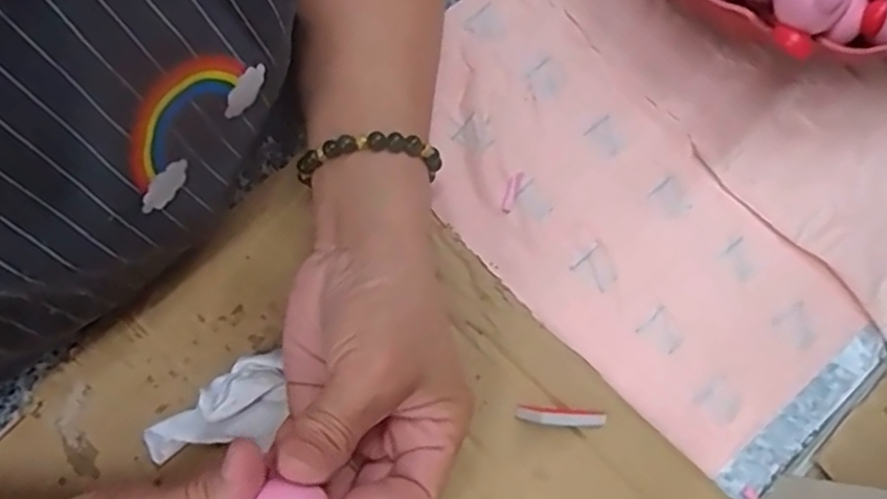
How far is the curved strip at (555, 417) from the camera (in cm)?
30.9
